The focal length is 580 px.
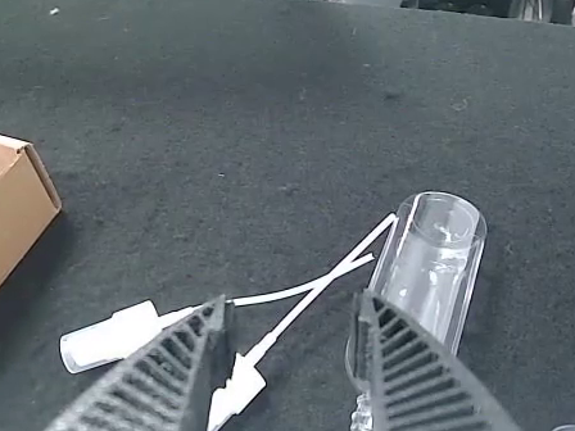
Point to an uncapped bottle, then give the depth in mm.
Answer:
(431, 263), 261 mm

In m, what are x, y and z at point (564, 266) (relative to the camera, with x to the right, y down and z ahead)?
(0.137, 0.025, 0.289)

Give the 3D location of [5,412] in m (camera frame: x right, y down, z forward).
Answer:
(-0.130, 0.091, 0.270)

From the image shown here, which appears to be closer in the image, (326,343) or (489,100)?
(326,343)

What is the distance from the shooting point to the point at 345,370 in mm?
267

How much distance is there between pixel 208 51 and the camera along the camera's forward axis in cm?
42.6

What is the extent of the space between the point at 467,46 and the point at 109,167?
0.252m

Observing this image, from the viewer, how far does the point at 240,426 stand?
0.836 feet

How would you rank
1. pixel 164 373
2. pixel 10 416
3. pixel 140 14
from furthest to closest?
pixel 140 14
pixel 10 416
pixel 164 373

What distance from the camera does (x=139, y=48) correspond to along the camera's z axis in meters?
0.436

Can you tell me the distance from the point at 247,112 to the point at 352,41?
0.098 m

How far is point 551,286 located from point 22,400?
0.840 feet

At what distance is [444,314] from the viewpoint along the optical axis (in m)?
0.249

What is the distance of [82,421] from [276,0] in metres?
0.419

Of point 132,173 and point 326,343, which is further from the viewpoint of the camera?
point 132,173

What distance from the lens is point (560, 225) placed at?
0.304 m

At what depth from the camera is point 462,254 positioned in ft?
0.876

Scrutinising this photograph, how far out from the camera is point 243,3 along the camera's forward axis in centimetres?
45.9
